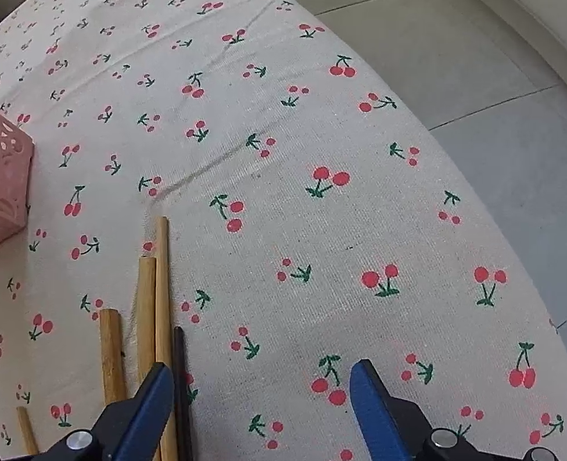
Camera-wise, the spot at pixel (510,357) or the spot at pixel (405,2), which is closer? The spot at pixel (510,357) is closer.
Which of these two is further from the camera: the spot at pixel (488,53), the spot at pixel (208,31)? the spot at pixel (488,53)
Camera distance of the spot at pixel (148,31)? Its depth is about 20.2 centimetres.
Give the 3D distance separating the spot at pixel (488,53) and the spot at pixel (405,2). They're about 17.8 centimetres apart.
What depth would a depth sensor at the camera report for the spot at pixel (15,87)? That's 20.8 centimetres.
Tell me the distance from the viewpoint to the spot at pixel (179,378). I'd estimate 12.5 centimetres.
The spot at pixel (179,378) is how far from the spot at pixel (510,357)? I get 12.8 centimetres.
